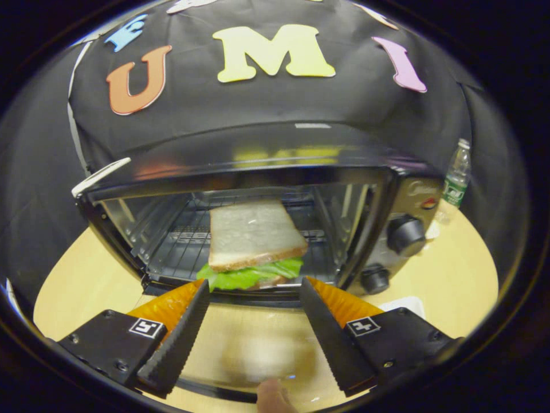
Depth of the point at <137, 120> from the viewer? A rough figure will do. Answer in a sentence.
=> The camera sees the point at <137, 120> at a depth of 415 mm.
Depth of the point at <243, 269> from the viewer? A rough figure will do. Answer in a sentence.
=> The camera sees the point at <243, 269> at a depth of 219 mm.
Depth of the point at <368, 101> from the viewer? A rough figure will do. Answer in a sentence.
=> The camera sees the point at <368, 101> at a depth of 416 mm.
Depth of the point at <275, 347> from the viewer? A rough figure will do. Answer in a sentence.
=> The camera sees the point at <275, 347> at a depth of 150 mm.
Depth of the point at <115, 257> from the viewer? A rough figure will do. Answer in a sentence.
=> The camera sees the point at <115, 257> at a depth of 160 mm.
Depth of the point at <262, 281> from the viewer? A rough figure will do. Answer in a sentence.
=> The camera sees the point at <262, 281> at a depth of 210 mm.
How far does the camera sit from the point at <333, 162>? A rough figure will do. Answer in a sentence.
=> Measured from the camera, the point at <333, 162> is 113 mm away.
